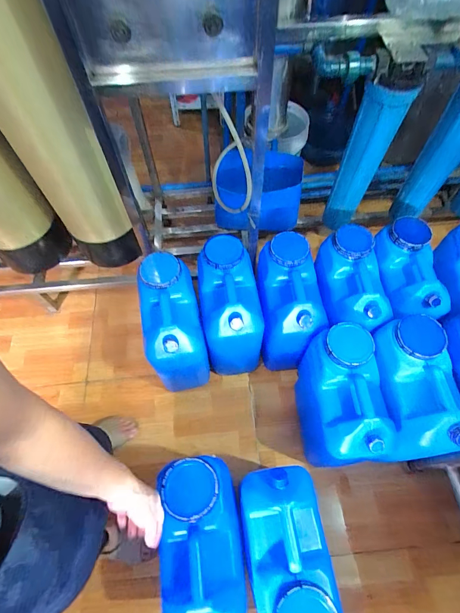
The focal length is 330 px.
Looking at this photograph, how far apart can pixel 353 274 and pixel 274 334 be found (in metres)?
0.317

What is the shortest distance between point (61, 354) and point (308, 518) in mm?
1099

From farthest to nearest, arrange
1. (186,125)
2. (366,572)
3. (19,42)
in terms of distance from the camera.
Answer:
(186,125) → (366,572) → (19,42)

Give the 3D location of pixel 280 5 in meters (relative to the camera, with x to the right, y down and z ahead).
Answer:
(0.116, -0.687, 0.759)

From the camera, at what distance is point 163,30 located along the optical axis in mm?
604

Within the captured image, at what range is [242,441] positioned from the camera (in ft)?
3.833

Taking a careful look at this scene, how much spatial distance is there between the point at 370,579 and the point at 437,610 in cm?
21.7

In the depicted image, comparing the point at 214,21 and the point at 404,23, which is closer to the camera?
the point at 214,21

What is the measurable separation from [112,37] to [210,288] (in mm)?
631

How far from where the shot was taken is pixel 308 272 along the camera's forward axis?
3.480 feet

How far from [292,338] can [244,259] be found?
0.924 ft

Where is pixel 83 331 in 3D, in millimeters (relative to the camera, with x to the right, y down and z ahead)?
(-621, 105, 1415)

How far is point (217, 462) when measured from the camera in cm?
79.3

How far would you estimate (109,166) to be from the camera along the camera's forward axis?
34.71 inches

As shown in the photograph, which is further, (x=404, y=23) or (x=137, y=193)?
(x=137, y=193)

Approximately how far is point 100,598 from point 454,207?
6.193 ft

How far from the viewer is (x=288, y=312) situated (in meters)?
0.959

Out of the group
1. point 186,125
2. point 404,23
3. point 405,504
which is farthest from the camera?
point 186,125

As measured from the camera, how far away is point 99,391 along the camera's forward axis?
49.84 inches

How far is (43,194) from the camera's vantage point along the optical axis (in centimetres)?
106.2

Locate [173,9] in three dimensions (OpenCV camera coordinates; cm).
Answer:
(-9.6, -50.9, 57.1)

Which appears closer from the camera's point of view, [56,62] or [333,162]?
[56,62]

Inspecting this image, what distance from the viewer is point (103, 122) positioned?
74.4 centimetres
